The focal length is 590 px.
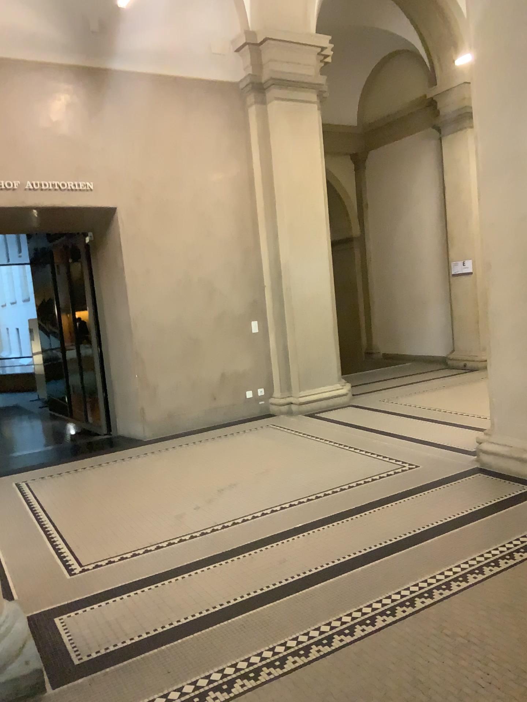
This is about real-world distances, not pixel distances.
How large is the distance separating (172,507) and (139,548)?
70cm

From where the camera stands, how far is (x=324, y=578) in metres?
3.13

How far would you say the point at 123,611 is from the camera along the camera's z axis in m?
2.98

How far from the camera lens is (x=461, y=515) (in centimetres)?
375

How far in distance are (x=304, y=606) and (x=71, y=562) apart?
1.56 meters

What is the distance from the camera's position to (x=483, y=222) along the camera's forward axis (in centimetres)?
464

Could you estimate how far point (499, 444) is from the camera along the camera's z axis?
15.0 ft

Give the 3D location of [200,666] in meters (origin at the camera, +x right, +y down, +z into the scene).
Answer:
(-0.26, 1.37, 2.48)

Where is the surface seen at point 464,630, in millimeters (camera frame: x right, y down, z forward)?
(884, 1261, 2566)

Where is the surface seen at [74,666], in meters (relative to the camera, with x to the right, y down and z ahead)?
(-0.81, 1.40, 2.53)

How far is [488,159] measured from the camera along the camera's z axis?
4.48 metres

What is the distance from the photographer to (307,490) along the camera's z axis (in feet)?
14.9

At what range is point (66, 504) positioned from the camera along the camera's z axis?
15.3 feet

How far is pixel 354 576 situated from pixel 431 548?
529mm

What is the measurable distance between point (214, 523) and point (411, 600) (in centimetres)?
162

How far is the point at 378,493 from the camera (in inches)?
169
